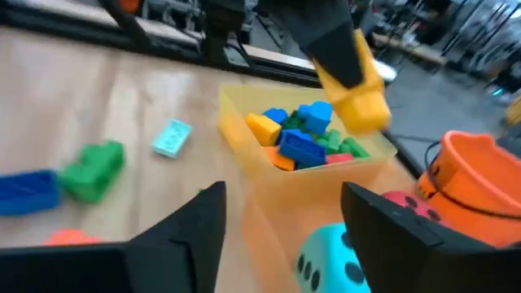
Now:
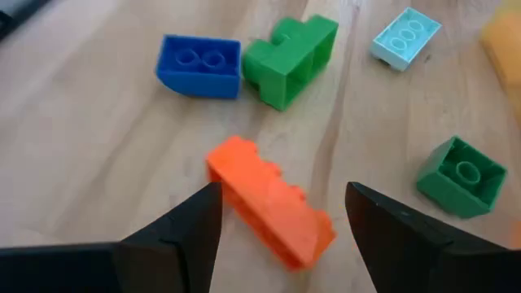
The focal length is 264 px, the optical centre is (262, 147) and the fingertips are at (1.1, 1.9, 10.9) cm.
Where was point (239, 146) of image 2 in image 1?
[69, 233]
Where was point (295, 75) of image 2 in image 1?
[102, 178]
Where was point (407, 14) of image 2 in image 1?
[171, 124]
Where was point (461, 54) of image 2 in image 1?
[209, 140]
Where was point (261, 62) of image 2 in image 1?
[75, 177]
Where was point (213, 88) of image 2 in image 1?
[37, 204]
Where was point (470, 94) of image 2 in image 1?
[216, 162]
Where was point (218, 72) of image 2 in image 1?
[40, 192]
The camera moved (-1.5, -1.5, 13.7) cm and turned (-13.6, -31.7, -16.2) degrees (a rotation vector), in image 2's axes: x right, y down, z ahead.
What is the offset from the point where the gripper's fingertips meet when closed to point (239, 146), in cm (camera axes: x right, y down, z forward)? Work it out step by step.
In image 1: (69, 233)
Lens distortion: small, but the point shifts too little to triangulate reliably
Depth by eye ~ 11.9 cm
Right of the camera = (x - centre x) * depth / focal length = (239 - 262) * 11.9 / 264 = -1.0 cm
Down from the camera = (y - centre y) * depth / focal length = (146 - 147) * 11.9 / 264 = 0.0 cm
From the fingertips = (right, down, depth) - fingertips = (-1.0, 0.0, 11.9) - (1.1, 1.9, 10.9) = (-2.1, -1.9, 1.0) cm
If I closed now, would that point be between the fingertips? no
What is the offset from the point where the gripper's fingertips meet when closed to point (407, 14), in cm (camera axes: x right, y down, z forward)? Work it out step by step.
In image 1: (171, 124)
Lens distortion: small
Corrected for the turn = (171, 124) rotated by (13.6, 31.7, 16.2) degrees = (339, 54)
Disparity in x = 339 - 407 = -68 px
Pixels from centre = 339 - 262 = 77 px
Depth = (focal length * move right - pixels from centre * move ahead) / disparity = (264 * (-1.5) - 77 * 13.7) / (-68) = (-396 - 1054.9) / (-68) = -1450.9 / (-68) = 21.3 cm
Right of the camera ~ 11.9 cm
Down from the camera ~ -10.9 cm
From the fingertips = (right, down, depth) - fingertips = (11.9, -10.9, 21.3) - (1.1, 1.9, 10.9) = (10.8, -12.8, 10.4) cm
If I closed now, would that point be between the fingertips? no
